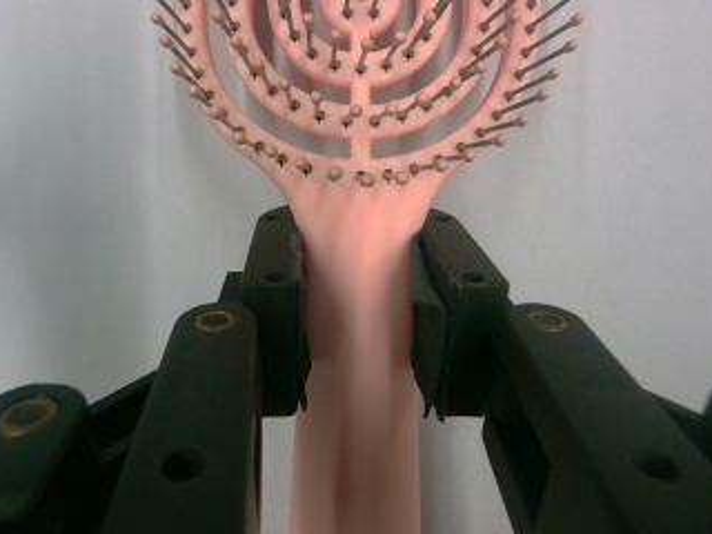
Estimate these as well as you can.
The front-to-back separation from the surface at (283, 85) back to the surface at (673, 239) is 0.030 meters.
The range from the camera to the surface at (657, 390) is 0.121 meters.
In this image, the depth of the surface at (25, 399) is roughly 0.060 meters.
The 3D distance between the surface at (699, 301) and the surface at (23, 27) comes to 0.181 meters.
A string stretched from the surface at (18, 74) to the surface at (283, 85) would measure 0.080 meters.
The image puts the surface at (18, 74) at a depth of 0.118 meters.
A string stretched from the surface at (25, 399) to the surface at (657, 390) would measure 0.131 meters.
